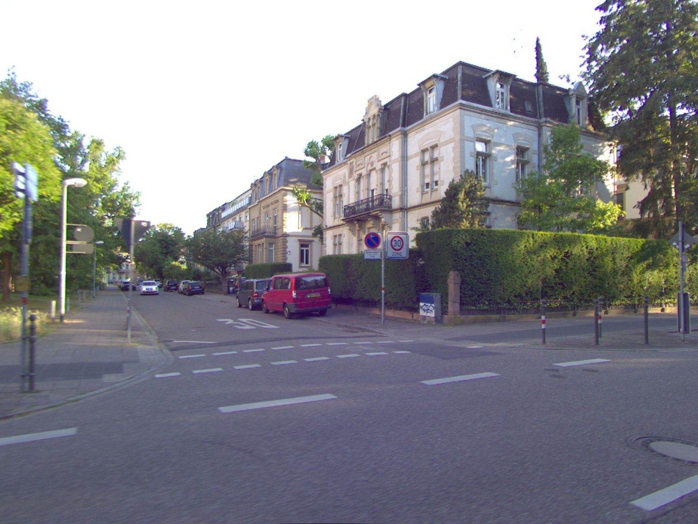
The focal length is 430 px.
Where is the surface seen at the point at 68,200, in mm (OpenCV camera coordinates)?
(-14516, -3076, 21586)

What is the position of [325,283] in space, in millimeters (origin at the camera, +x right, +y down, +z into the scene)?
(-1049, 903, 18576)

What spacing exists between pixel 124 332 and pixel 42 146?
209 inches

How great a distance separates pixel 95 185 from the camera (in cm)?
5660

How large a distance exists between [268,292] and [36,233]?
11807 millimetres

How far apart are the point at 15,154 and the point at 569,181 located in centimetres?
2288

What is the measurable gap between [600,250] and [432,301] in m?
8.96

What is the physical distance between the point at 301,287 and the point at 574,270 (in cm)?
1147

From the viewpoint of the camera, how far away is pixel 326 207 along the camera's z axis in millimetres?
36501

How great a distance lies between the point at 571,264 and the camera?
18179mm

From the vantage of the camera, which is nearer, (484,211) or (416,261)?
(416,261)

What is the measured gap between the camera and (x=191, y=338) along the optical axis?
11.7 metres

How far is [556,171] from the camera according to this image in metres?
22.2

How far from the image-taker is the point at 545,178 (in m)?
23.8

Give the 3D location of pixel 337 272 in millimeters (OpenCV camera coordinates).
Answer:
(-594, 469, 20745)

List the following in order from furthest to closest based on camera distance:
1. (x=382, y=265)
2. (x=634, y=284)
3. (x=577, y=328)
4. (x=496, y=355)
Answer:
(x=634, y=284) > (x=382, y=265) > (x=577, y=328) > (x=496, y=355)

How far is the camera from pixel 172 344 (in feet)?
35.5

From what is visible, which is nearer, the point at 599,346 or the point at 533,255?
the point at 599,346

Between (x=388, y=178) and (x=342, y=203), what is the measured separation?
7028 mm

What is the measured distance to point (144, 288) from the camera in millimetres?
44186

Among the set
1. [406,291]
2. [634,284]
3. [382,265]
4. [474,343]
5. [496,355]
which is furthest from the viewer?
[634,284]

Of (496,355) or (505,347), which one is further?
(505,347)

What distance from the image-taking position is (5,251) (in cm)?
2101
